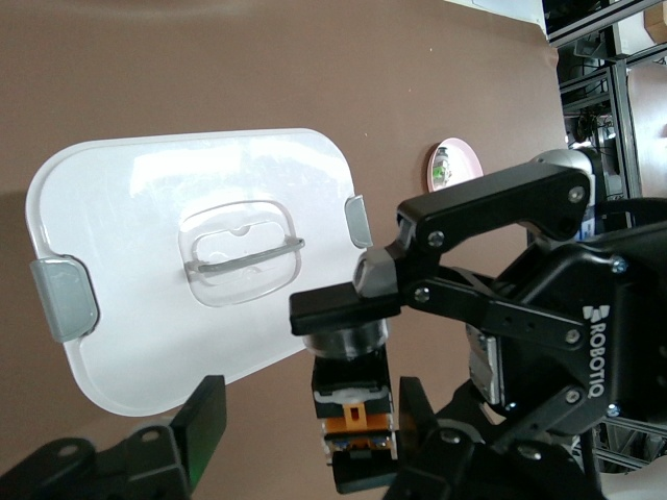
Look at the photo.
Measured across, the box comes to 325 millimetres.
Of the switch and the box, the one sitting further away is the box.
